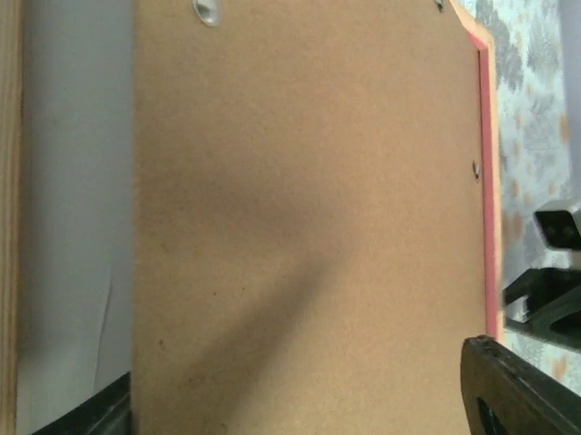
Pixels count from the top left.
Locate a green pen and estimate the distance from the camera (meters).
Not in this picture.
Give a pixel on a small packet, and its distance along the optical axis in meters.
Not in frame.
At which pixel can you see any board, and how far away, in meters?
300,181, 0.168 m
